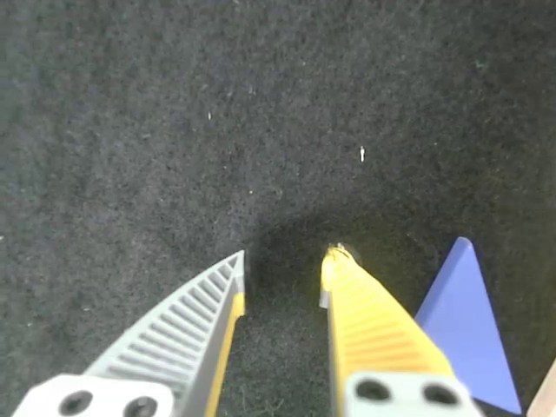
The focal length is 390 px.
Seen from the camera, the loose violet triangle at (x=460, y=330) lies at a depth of 13.1 cm.
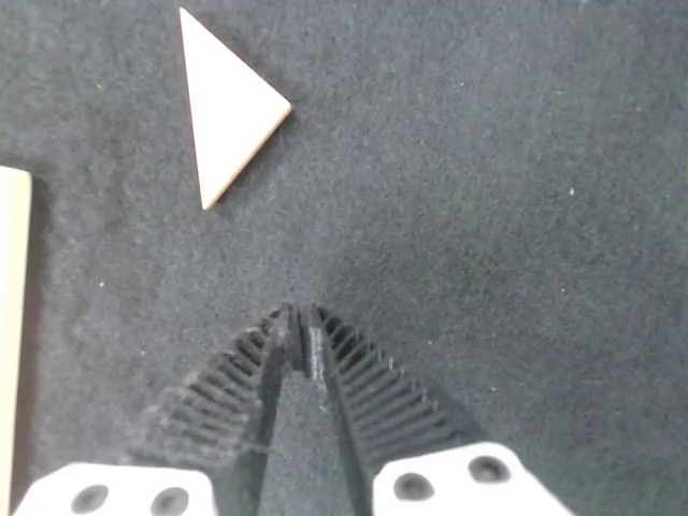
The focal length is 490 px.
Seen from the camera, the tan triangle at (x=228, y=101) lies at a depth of 12.1 cm.
